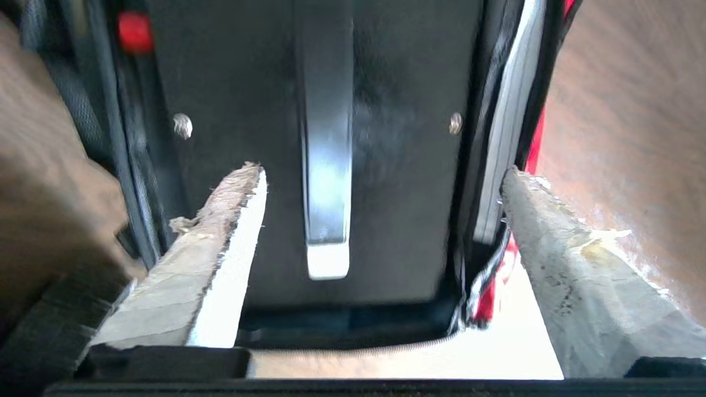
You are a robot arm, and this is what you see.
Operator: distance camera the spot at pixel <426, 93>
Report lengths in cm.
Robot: Approximately 19.0 centimetres.
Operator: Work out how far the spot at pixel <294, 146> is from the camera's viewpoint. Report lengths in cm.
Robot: Approximately 19.5 centimetres.
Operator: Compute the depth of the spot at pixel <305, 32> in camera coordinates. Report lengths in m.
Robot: Approximately 0.158 metres.
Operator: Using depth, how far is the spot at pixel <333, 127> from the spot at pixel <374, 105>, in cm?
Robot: Approximately 2.8 centimetres.
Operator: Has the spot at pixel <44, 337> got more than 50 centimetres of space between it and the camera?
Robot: Nope.
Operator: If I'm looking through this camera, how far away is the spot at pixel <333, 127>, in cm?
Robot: Approximately 17.7 centimetres.
